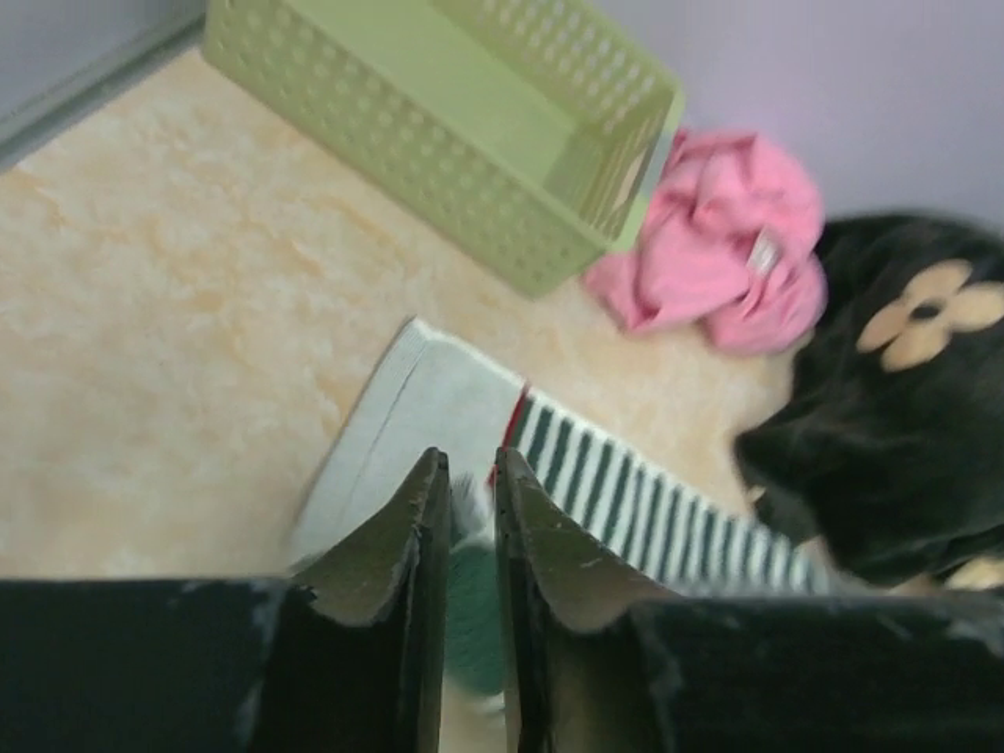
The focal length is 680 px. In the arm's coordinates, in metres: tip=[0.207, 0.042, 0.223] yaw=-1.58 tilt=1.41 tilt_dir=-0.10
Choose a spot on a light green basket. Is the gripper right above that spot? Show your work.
Light green basket: pixel (491, 102)
Spot straight below the gripper: (249, 613)
Error right in the image ≈ 0.117 m
Error up in the image ≈ 0.392 m
Image right, in the arm's axes = (cos(yaw), sin(yaw)) = (cos(-1.58), sin(-1.58)) = (-0.009, -1.000)
Image up, in the arm's axes = (-sin(yaw), cos(yaw)) = (1.000, -0.009)
Move = error right × image right + error up × image up = 0.117 × (-0.009, -1.000) + 0.392 × (1.000, -0.009) = (0.391, -0.121) m
New position = tip + move = (0.207, 0.042) + (0.391, -0.121) = (0.598, -0.079) m
Distance to move = √(0.391² + (-0.121)²) = 0.409 m
Lined up (within 0.02 m)? 0.409 ≥ 0.02, so no
